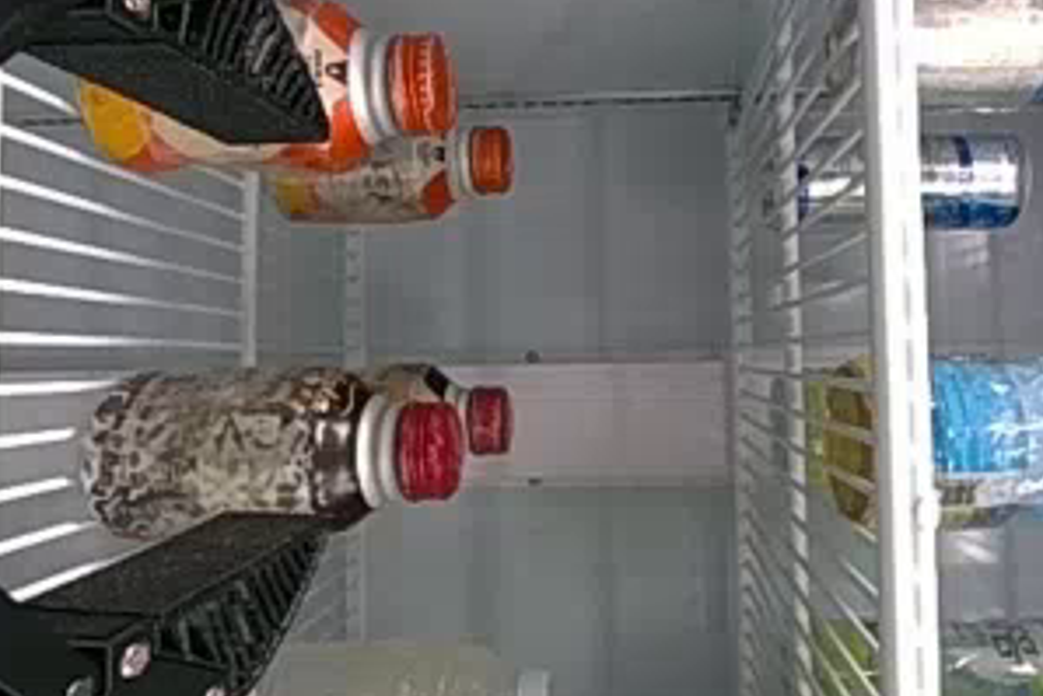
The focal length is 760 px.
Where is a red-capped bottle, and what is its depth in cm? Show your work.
Pixel: (243, 438)
Edge pixels: (85, 456), (459, 447)
Apparent span = √((459 - 85)² + (456 - 447)²) = 374 px
Actual span ≈ 13.4 cm
Distance = focal length × actual span / apparent span = 760 × 13.4 / 374 = 27.2 cm
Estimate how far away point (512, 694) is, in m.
0.418
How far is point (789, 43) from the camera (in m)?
0.359
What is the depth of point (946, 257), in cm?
56.3
